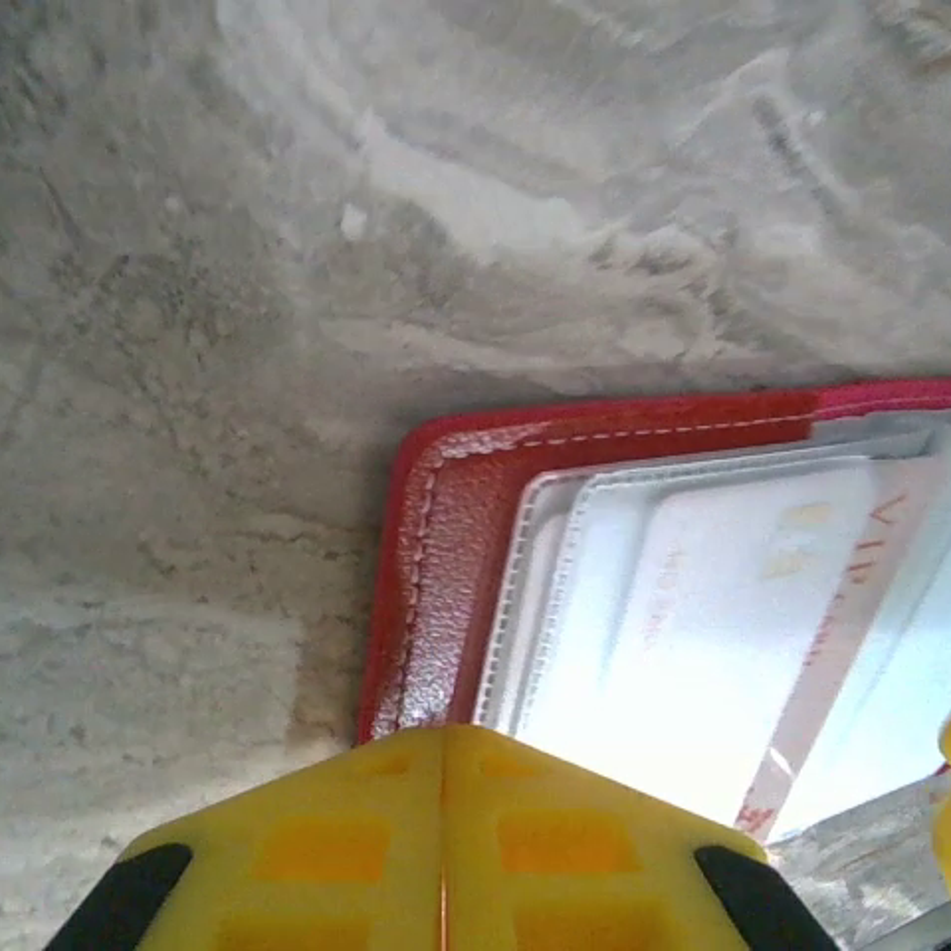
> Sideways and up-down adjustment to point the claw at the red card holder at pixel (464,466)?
Go 0.002 m to the right and 0.037 m up.
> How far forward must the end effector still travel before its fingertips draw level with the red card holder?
0.006 m along the approach axis.
